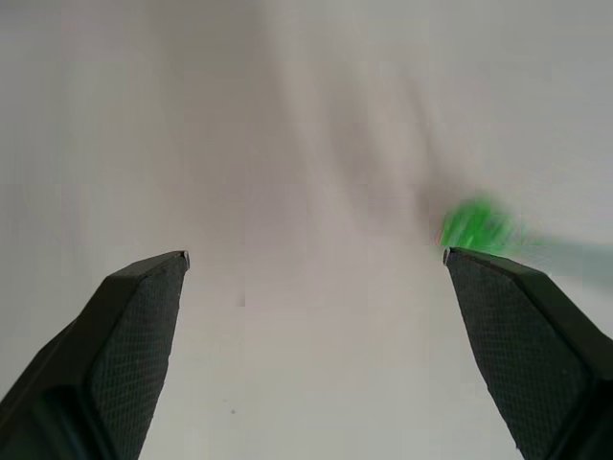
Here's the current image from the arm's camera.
Out of the spot at (371,170) and the spot at (185,259), closest to the camera is the spot at (185,259).
The distance between the lens and the green lollipop @ (476,228) is 15.8 cm.
In the real scene, the spot at (474,333) and the green lollipop @ (476,228) are separated by 8.0 cm, point to point.
Compared with the spot at (491,365), the spot at (351,179) is farther from the lens by 9.7 cm.
Taking depth into account, the spot at (185,259) and the spot at (521,300) are 8.1 cm apart.
The Euclidean distance from the spot at (351,179) to the spot at (469,292) measures 9.6 cm.
Looking through the camera, the spot at (469,292) is about 9.1 cm away.
The estimated depth of the spot at (474,333) from the camera is 8.9 cm.
